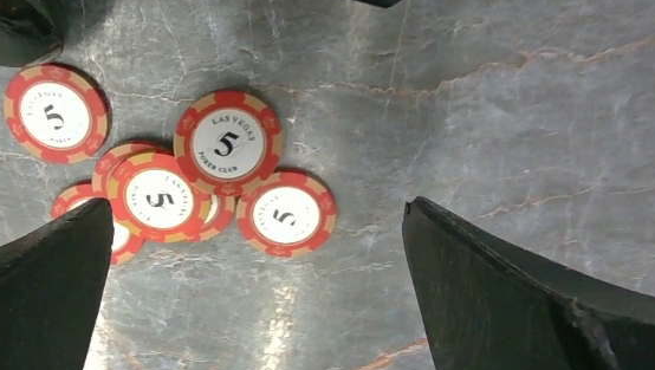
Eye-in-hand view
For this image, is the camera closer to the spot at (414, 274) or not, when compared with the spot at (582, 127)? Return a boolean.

true

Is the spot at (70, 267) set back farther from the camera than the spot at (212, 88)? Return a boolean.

false

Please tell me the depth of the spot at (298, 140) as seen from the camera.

Somewhere near 193 mm.

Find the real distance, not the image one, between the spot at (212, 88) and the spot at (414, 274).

Just about 95 mm.

